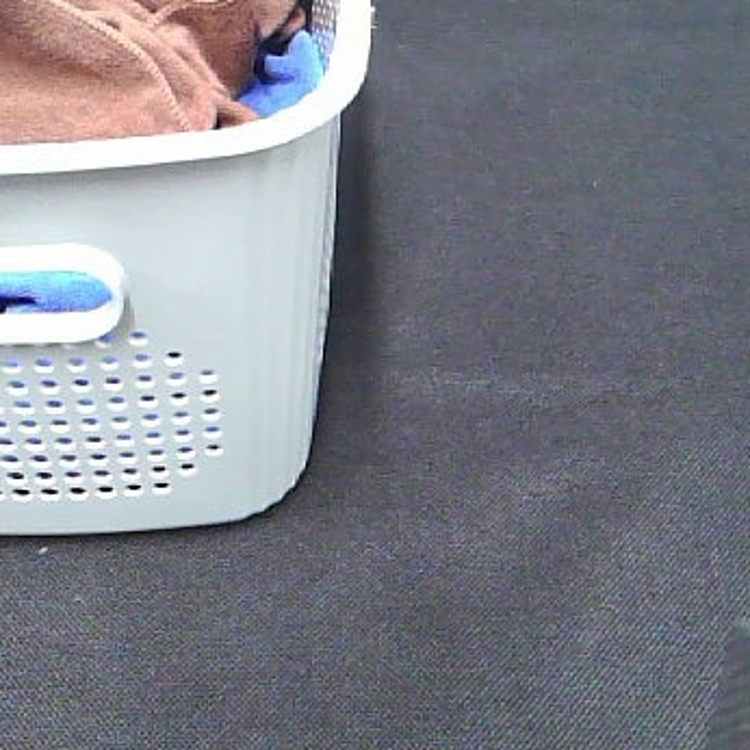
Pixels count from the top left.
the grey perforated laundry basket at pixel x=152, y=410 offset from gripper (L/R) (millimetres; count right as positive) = -43
